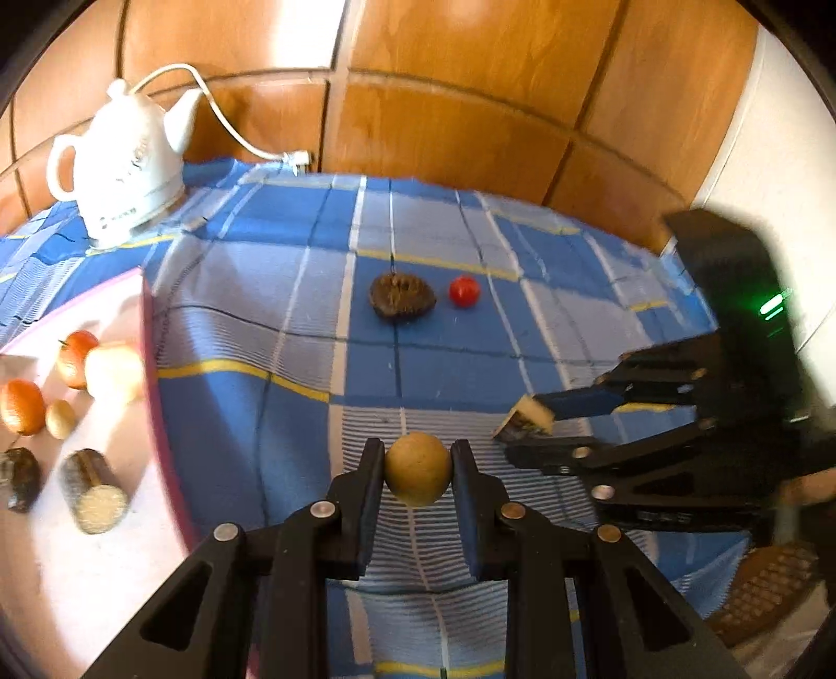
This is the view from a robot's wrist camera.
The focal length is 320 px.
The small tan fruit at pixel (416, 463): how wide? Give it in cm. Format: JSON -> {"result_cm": 2.5}
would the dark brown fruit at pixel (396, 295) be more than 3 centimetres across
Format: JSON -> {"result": true}
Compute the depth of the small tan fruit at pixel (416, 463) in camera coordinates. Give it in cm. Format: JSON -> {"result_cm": 10.7}
